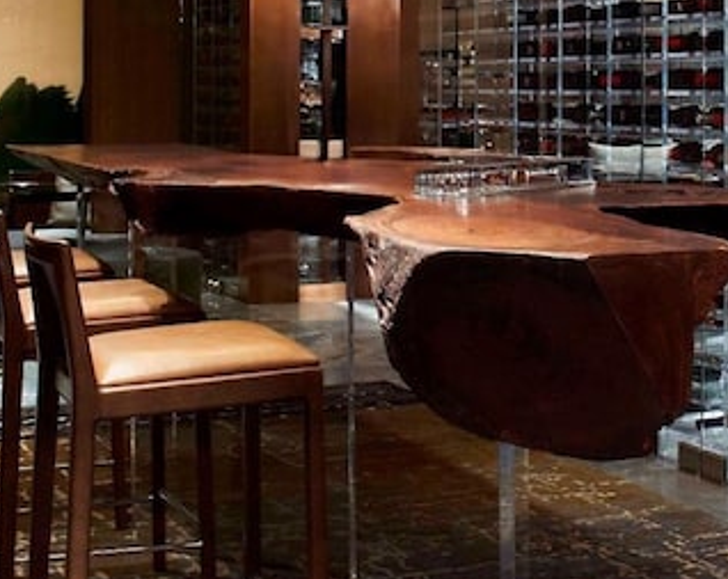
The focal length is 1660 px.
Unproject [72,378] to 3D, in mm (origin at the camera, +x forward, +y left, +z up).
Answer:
(2972, 516, -158)

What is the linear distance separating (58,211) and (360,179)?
6.99 metres

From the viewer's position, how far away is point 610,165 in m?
5.91

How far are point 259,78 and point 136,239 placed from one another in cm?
488

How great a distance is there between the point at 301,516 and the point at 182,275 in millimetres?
1855

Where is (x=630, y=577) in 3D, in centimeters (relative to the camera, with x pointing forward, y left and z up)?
(428, -69, -74)

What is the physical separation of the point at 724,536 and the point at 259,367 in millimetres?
2147

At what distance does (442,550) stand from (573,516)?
0.57 meters

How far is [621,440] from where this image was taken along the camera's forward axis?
2.25m

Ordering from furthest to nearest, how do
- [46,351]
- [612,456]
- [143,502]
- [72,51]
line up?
[72,51]
[143,502]
[46,351]
[612,456]

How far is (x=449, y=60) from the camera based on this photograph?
24.5ft

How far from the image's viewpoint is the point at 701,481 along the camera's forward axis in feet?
18.2

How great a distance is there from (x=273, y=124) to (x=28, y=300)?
614cm

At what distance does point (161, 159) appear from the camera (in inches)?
196

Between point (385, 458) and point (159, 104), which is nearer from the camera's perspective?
point (385, 458)

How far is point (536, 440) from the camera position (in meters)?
2.32

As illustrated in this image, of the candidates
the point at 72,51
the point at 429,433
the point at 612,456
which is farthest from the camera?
the point at 72,51

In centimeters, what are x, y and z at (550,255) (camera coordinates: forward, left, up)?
(220, -25, 5)

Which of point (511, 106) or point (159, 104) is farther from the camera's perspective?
point (159, 104)

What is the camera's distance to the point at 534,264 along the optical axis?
87.4 inches

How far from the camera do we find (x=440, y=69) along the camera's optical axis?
7.56 m

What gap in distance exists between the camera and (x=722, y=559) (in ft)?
14.7

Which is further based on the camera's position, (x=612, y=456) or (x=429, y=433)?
(x=429, y=433)
